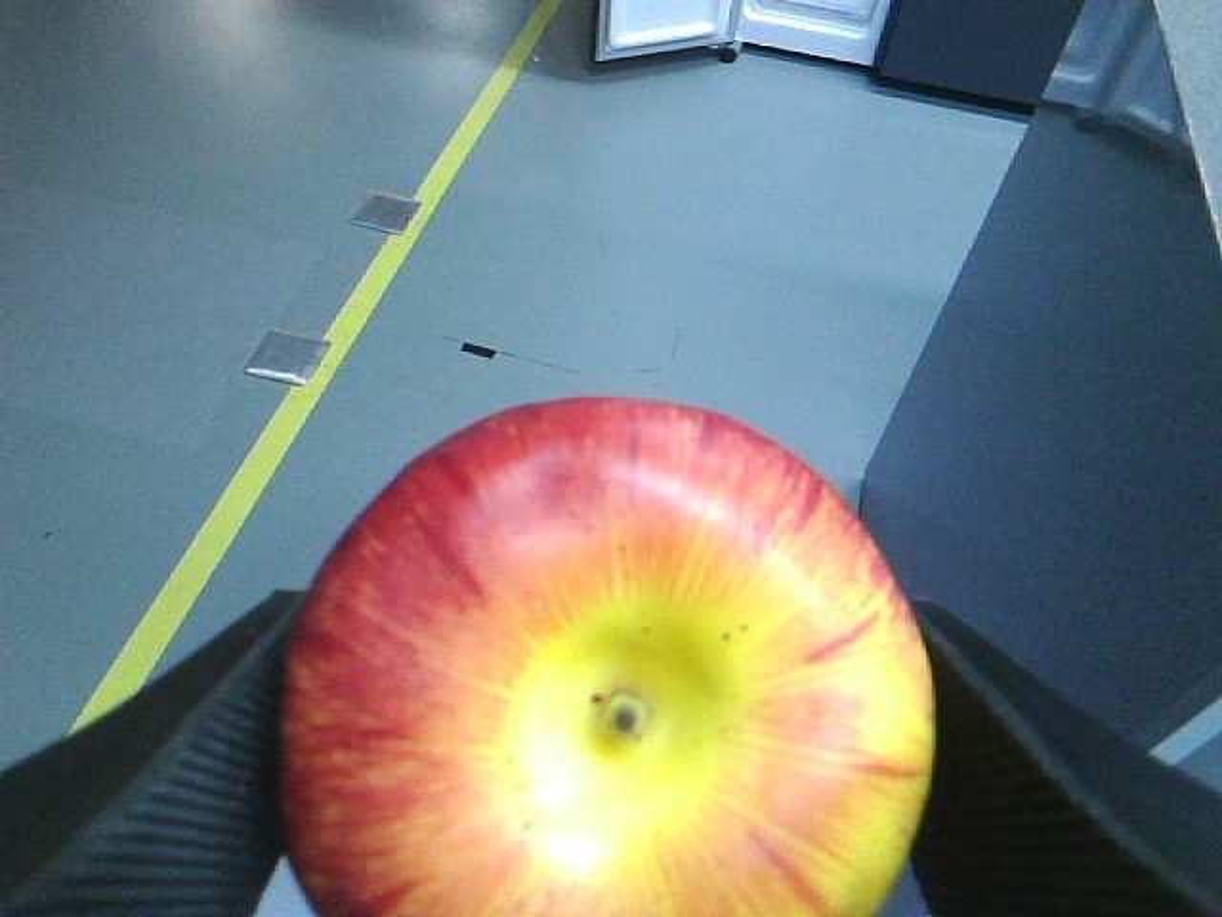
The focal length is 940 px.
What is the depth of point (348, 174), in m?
2.10
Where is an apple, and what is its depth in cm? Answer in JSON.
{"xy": [608, 673], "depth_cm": 9.9}
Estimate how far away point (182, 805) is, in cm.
8.4
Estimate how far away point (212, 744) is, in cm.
9.1
